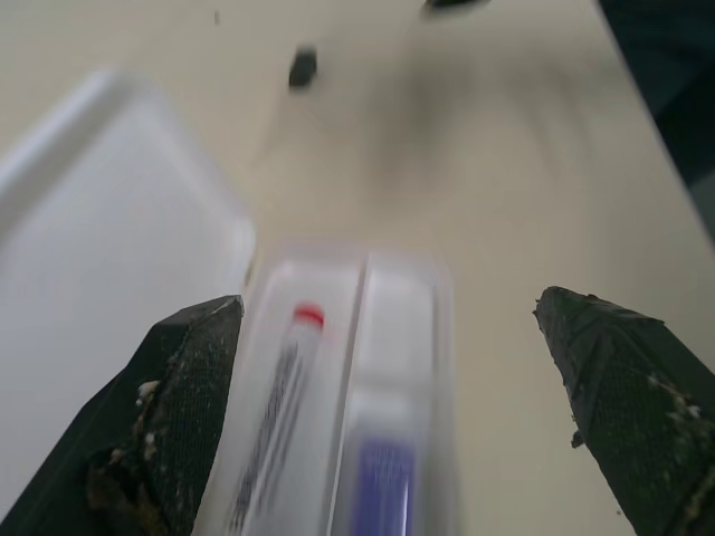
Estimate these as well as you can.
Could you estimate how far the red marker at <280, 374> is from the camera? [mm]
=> 169 millimetres
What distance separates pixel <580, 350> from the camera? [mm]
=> 86 millimetres
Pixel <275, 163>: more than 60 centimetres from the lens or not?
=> No
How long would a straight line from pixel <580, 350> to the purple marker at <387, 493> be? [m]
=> 0.086 metres
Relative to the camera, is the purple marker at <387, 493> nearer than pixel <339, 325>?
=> Yes
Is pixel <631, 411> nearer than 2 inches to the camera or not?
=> No
